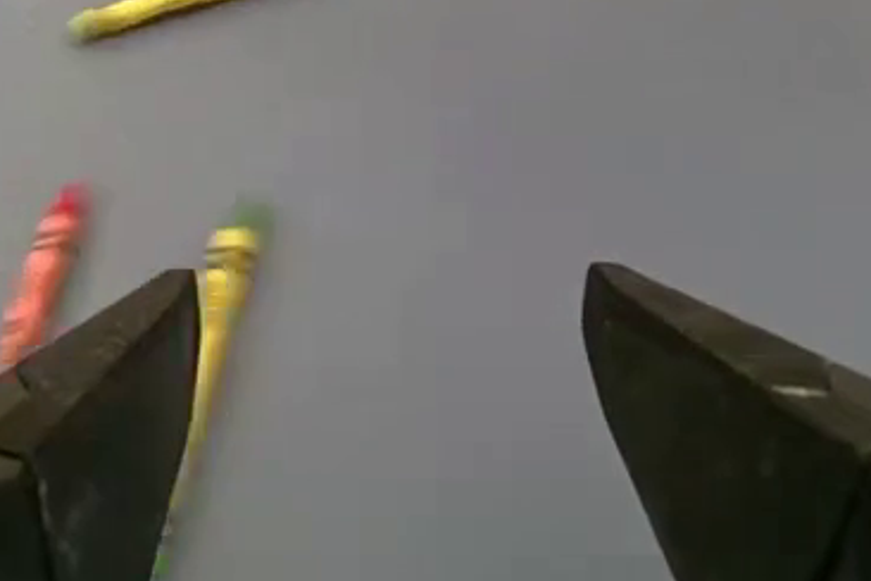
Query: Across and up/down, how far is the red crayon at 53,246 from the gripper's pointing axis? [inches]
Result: left 3.2 in, down 1.3 in
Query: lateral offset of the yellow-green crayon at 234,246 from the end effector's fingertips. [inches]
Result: left 1.3 in
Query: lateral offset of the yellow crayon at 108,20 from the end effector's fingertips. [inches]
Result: left 3.2 in
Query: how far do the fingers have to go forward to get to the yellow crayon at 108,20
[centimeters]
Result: about 16.4 cm
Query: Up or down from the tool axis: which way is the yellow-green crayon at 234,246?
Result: down
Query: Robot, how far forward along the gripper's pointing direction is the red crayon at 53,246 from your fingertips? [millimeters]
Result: about 88 mm
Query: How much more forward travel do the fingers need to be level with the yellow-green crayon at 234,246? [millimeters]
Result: about 76 mm
